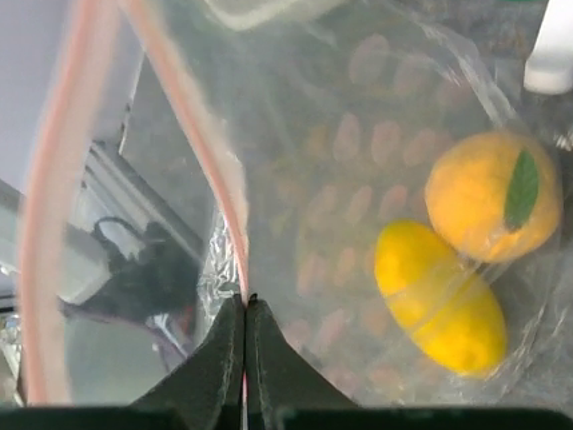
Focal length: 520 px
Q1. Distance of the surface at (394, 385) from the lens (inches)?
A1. 16.9in.

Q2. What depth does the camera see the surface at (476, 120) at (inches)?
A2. 15.8in.

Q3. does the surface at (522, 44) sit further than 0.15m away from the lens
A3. Yes.

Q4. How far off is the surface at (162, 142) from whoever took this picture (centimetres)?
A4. 68.8cm.

